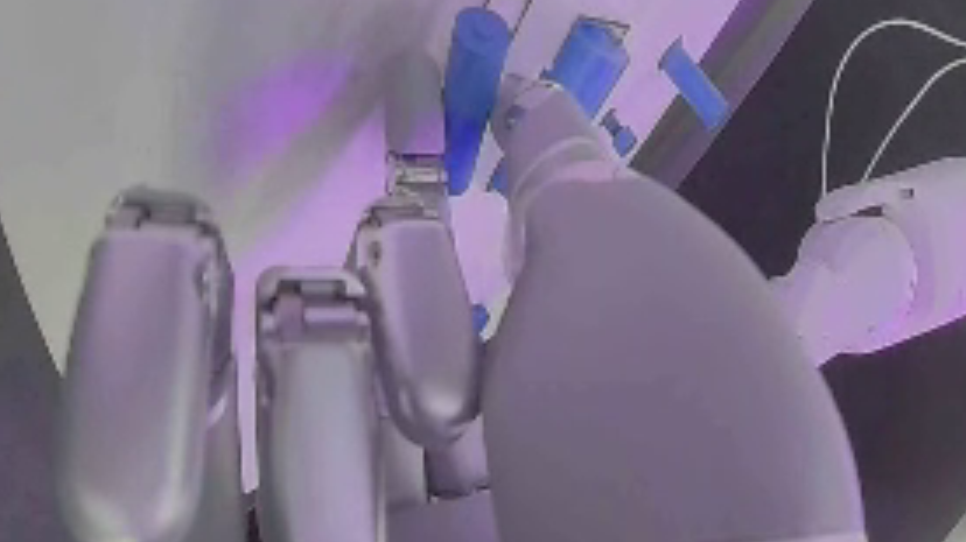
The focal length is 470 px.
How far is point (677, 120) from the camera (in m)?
0.432
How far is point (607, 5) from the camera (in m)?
0.187
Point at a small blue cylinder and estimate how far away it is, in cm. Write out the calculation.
Position in the image: (593, 57)
Edges: (560, 45), (615, 82)
Span in pixels = sqrt((615 - 560)^2 + (82 - 45)^2) = 66 px
True span ≈ 2.2 cm
Distance = focal length * true span / span in pixels = 470 * 2.2 / 66 = 15.7 cm
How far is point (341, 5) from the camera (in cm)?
10.5
